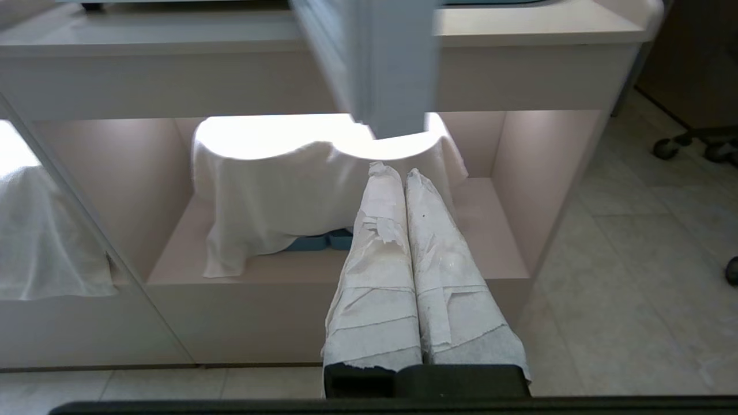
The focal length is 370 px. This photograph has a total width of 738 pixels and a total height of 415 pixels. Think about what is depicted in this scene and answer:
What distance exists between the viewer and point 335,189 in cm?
73.3

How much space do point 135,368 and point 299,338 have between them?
0.522m

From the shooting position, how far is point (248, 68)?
18.81 inches

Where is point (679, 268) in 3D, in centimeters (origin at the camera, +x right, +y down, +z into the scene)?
(108.7, 21.2, 130.7)

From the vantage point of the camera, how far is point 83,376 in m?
1.048

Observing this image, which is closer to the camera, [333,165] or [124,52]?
[124,52]

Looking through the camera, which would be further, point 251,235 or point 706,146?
point 706,146

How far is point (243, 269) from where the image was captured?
0.807 m

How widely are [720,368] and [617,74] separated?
1.087 metres

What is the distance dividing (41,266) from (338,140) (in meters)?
0.677

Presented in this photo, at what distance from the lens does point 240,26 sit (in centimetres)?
48.4

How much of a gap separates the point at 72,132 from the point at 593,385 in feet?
4.348

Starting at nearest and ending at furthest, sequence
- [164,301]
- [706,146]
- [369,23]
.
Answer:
[369,23]
[164,301]
[706,146]

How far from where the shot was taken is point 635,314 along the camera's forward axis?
3.859ft

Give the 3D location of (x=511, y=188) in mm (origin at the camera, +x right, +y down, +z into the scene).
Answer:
(333, -48, 888)

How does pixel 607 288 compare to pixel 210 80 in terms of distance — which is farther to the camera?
pixel 607 288

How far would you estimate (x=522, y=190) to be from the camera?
0.815 m

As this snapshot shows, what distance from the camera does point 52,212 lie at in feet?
2.450

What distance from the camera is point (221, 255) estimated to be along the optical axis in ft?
2.614

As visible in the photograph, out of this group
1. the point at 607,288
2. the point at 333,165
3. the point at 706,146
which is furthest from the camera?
the point at 706,146

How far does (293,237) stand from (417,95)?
63.4cm

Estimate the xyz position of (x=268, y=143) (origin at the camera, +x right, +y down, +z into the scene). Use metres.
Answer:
(-0.199, -0.127, 0.730)

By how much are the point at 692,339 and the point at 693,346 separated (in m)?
0.023
